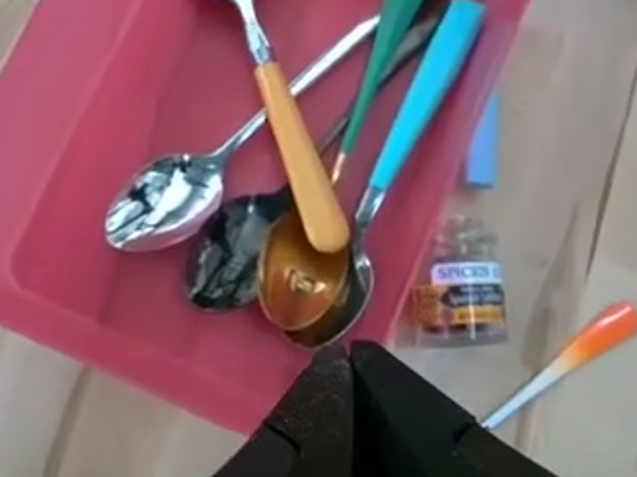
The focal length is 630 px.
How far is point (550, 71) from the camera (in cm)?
33.1
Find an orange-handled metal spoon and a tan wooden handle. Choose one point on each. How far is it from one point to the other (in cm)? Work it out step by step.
Orange-handled metal spoon: pixel (612, 330), depth: about 31.1 cm
Tan wooden handle: pixel (326, 224), depth: about 29.1 cm
Offset in the image plane: about 15.2 cm
Depth offset = 31.1 - 29.1 = 2.0 cm
Total distance = sqrt(offset in the image plane^2 + depth offset^2) = sqrt(15.2^2 + 2.0^2) = 15.3 cm
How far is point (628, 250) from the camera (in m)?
0.320
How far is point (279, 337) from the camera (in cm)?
30.7
